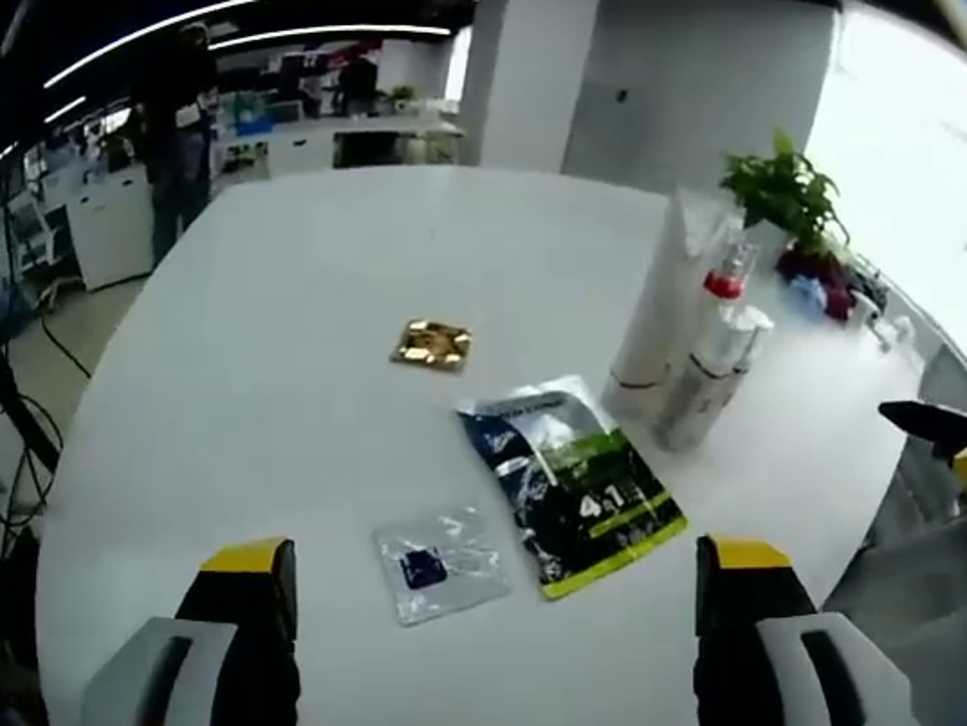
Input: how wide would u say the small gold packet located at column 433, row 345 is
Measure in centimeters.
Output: Approx. 6.2 cm
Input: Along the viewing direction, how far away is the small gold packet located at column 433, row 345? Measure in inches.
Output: Approx. 13.3 in
